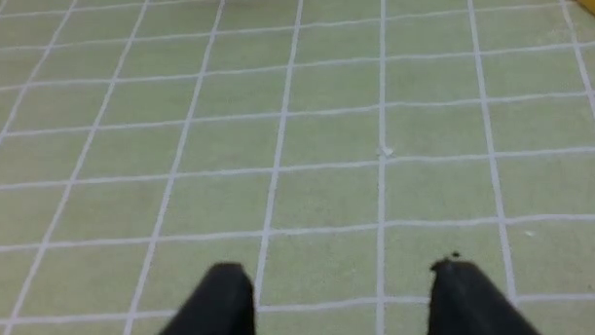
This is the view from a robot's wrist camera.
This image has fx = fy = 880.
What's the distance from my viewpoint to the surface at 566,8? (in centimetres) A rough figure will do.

about 44 cm

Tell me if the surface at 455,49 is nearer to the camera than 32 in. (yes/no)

yes

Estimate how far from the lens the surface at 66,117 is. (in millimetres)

about 423 mm

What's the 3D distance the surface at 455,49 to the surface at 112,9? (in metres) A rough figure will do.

about 0.20 m

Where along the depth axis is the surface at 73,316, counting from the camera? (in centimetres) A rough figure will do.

about 33 cm

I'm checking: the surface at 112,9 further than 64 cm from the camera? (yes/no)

no

